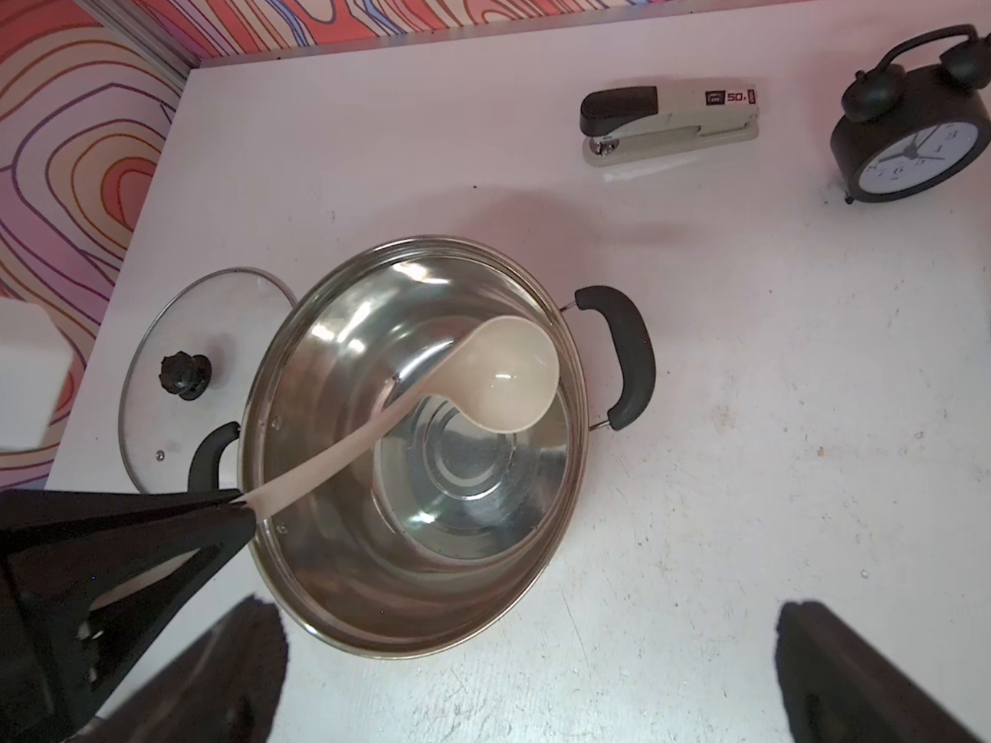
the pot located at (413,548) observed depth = 0.433 metres
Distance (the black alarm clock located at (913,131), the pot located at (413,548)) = 0.466 metres
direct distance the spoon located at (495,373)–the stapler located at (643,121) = 0.246 metres
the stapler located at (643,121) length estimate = 0.145 metres
